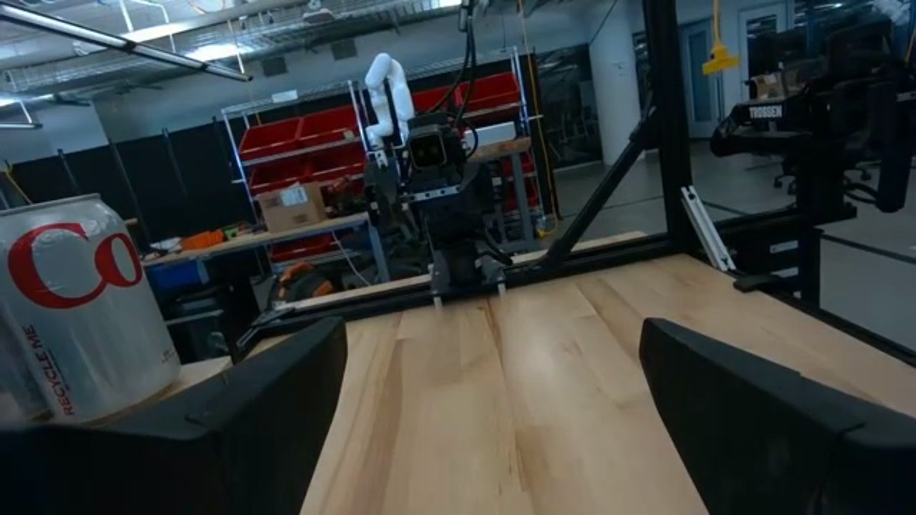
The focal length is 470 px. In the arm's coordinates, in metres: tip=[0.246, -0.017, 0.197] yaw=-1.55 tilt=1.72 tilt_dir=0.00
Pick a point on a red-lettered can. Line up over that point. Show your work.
Red-lettered can: pixel (80, 314)
Going straight down, the gripper lands: below the picture
Gap right in the picture ≈ -0.214 m
Gap up in the picture ≈ 0.125 m
Picture right, in the arm's axes = (cos(yaw), sin(yaw)) = (cos(-1.55), sin(-1.55)) = (0.021, -1.000)
Picture up, in the arm's axes = (-sin(yaw), cos(yaw)) = (1.000, 0.021)
Move = gap right × picture right + gap up × picture up = -0.214 × (0.021, -1.000) + 0.125 × (1.000, 0.021) = (0.121, 0.217) m
Goal = tip + move = (0.246, -0.017) + (0.121, 0.217) = (0.367, 0.200) m
Length of the move = √(0.121² + 0.217²) = 0.248 m
Lined up to begin with (within 0.02 m)? 0.248 ≥ 0.02, so no
